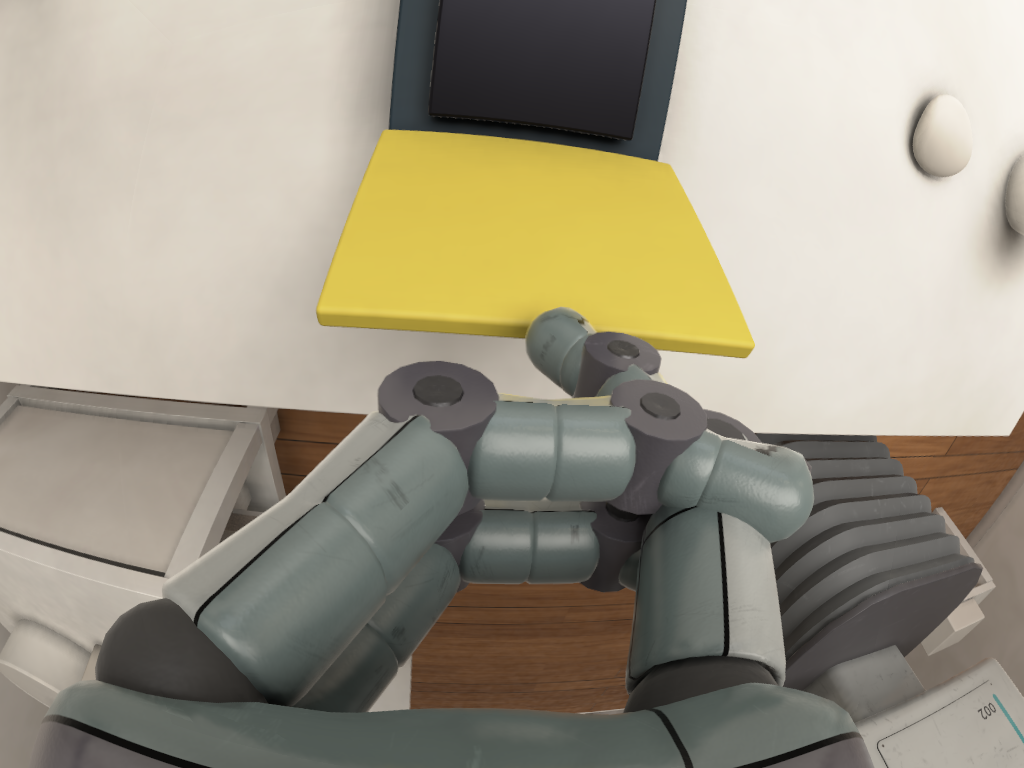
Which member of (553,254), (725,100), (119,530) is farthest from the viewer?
(119,530)

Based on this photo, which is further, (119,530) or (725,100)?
(119,530)

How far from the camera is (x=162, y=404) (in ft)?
3.173

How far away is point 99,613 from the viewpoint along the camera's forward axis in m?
0.641

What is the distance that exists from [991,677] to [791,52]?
0.716m

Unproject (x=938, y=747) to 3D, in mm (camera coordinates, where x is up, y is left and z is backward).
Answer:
(-369, -433, -280)

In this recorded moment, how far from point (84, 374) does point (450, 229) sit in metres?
0.399

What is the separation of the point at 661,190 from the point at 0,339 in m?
0.566

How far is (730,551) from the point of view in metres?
0.063

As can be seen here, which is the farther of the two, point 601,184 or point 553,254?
point 601,184

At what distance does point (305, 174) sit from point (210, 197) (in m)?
0.070

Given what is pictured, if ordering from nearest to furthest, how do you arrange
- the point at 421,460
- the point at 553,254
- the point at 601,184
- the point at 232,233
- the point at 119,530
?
the point at 421,460
the point at 553,254
the point at 601,184
the point at 232,233
the point at 119,530

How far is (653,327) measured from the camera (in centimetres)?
15.0

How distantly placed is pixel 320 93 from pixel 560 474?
11.10 inches

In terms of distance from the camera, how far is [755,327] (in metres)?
0.359

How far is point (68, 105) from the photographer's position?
21.5 centimetres

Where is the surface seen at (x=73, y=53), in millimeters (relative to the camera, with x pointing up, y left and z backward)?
(226, 299, -195)

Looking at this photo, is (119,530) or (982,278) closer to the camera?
(982,278)

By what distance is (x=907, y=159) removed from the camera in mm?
280

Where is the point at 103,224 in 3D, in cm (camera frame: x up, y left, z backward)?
(11.6, 29.7, -26.9)

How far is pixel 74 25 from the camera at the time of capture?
18.4 cm

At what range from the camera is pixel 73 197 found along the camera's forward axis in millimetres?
252

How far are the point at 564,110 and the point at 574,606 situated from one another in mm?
2025
